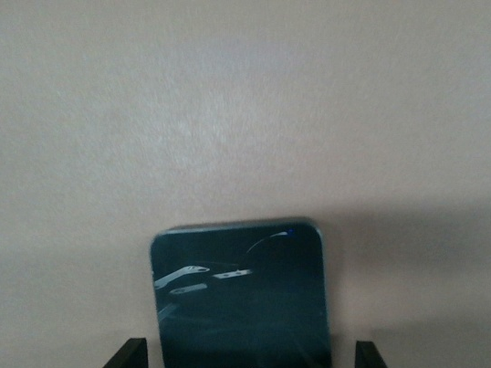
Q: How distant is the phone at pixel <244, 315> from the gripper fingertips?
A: Approx. 2.7 cm.
